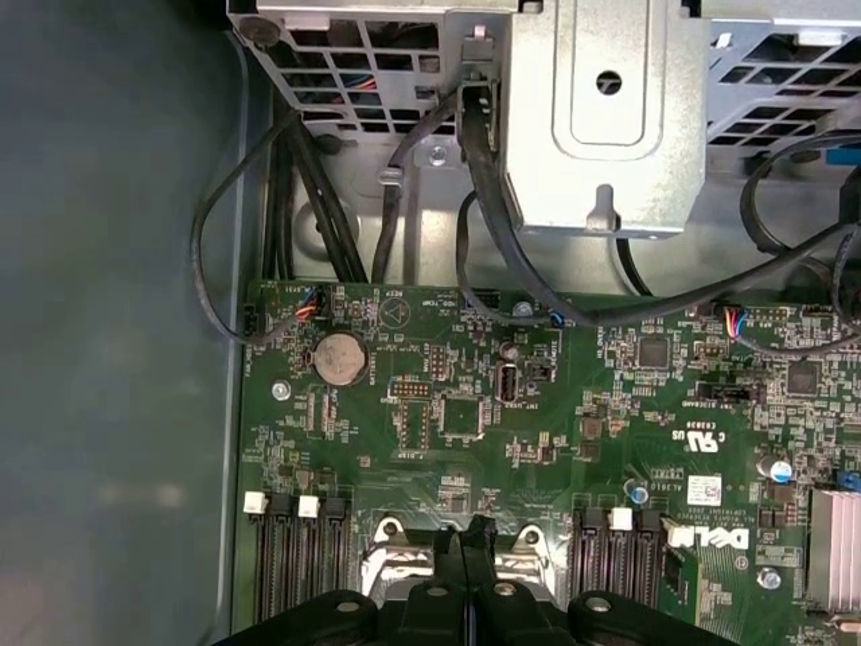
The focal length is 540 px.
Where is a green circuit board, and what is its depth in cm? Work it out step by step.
Pixel: (467, 416)
Edge pixels: (239, 455), (833, 473)
Span in pixels = sqrt((833 - 239)**2 + (473 - 455)**2) = 594 px
Real span ~ 23.7 cm
Depth = focal length * real span / span in pixels = 540 * 23.7 / 594 = 21.5 cm
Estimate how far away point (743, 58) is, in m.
0.149
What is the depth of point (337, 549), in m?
0.212
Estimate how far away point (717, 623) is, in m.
0.209
